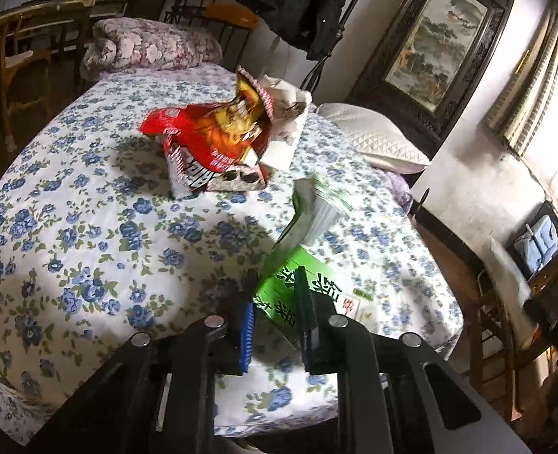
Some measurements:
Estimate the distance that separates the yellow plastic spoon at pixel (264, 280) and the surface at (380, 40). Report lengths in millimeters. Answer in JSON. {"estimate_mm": null}
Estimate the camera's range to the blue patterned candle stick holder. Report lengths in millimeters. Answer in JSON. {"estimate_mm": null}
framed painting visible? Answer in JSON. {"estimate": true}
